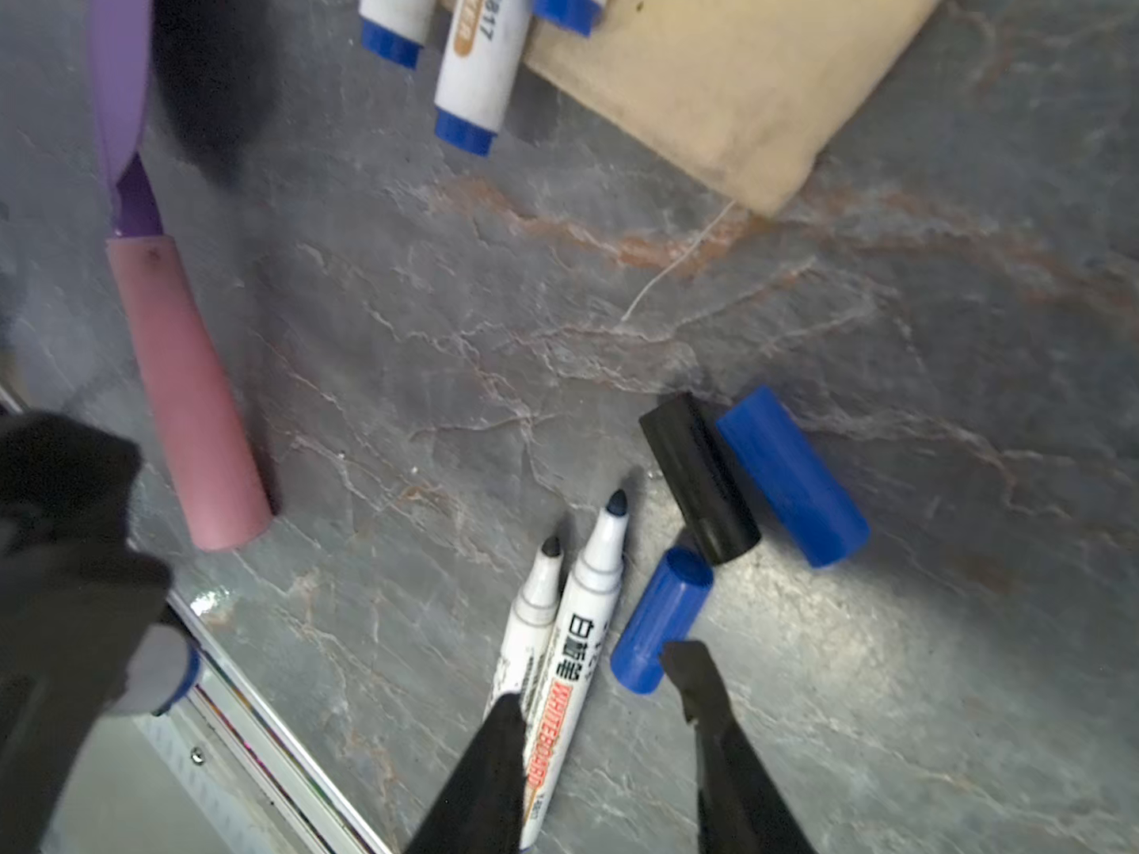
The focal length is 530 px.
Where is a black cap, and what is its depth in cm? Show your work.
Pixel: (699, 480)
Edge pixels: (664, 402), (737, 556)
Size in pixels = sqrt((737 - 664)^2 + (556 - 402)^2) = 170 px
True size ≈ 3.4 cm
Depth = focal length * true size / size in pixels = 530 * 3.4 / 170 = 10.6 cm
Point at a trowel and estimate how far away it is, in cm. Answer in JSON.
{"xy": [184, 389], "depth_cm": 17.4}
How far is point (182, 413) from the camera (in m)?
0.175
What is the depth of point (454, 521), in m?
0.164
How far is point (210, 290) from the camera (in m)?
0.194
